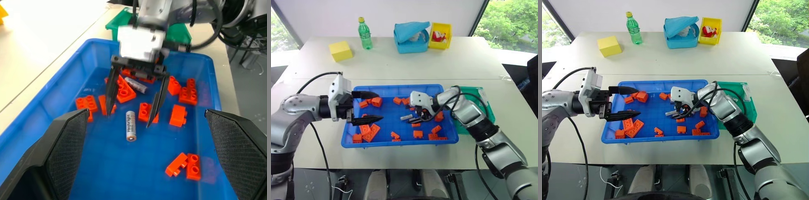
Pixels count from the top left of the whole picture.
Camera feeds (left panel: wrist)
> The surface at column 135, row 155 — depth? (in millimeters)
227 mm.
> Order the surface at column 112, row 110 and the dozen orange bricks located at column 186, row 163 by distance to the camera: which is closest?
The dozen orange bricks located at column 186, row 163.
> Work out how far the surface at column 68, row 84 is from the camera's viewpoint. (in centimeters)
27.1 cm.
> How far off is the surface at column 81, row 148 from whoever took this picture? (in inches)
3.3 in.
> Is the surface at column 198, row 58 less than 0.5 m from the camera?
Yes.
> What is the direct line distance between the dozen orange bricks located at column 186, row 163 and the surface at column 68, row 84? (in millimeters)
208 mm.
